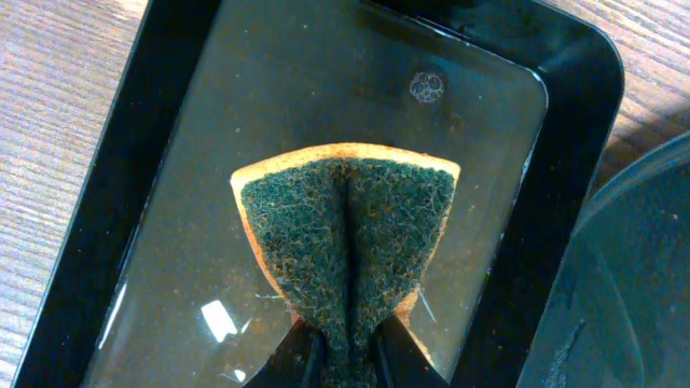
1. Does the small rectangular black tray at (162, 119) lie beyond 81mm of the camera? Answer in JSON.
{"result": true}
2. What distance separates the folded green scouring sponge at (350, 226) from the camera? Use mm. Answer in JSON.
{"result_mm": 87}
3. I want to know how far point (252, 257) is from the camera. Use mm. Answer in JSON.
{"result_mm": 169}
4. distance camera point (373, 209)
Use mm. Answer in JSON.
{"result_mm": 87}
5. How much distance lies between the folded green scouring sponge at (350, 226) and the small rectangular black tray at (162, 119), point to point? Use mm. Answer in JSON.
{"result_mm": 111}
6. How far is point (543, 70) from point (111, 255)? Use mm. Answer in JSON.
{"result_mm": 222}
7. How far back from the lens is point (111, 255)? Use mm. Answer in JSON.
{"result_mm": 150}
